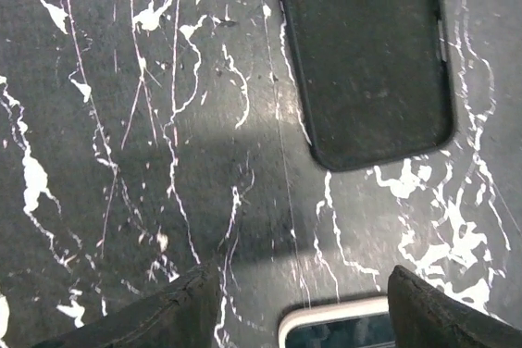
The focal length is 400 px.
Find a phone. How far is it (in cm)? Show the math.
Pixel: (368, 45)
Opposite edges: (299, 87), (447, 64)
Apparent size = √((447 − 299)² + (87 − 64)²) = 150 px
Physical size ≈ 7.7 cm
Distance from the camera = focal length × physical size / apparent size = 400 × 7.7 / 150 = 20.5 cm
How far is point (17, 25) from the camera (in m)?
0.184
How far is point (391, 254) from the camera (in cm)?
22.7
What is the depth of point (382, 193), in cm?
21.9
